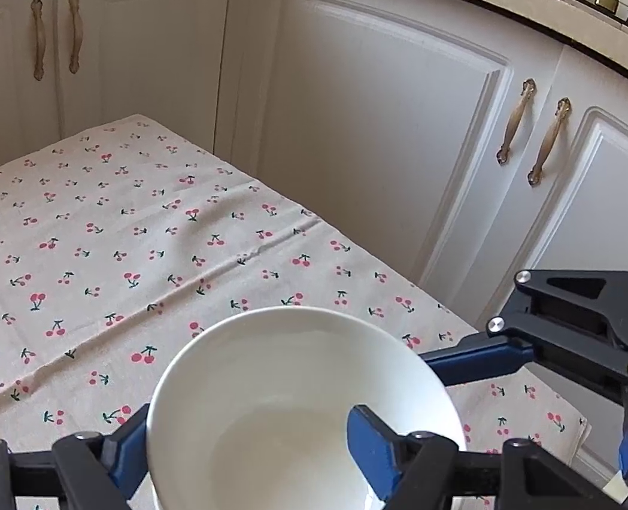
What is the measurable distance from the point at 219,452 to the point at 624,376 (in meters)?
0.14

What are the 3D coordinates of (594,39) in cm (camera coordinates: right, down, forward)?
(35.5, -27.6, 42.8)

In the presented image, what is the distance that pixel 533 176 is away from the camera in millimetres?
595

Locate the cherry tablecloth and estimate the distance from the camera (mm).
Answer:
(23,277), 291 mm

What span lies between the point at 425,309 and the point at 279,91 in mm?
640

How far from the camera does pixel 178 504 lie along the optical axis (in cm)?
11.6

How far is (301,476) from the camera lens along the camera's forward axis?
6.18 inches

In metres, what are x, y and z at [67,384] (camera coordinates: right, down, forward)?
(-0.149, 0.077, 0.233)

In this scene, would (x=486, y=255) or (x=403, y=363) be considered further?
(x=486, y=255)

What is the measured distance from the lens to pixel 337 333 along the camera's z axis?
0.584ft

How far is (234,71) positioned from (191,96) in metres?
0.11

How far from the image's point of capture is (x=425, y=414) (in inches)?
6.29

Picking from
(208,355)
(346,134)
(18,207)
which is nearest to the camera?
(208,355)

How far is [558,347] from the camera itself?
5.58 inches

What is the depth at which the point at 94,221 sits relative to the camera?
356mm

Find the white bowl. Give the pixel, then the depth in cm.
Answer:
(299,384), 17.8 cm

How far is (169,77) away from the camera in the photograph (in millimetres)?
808

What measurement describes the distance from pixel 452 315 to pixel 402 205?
0.46 metres

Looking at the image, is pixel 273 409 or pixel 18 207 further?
pixel 18 207
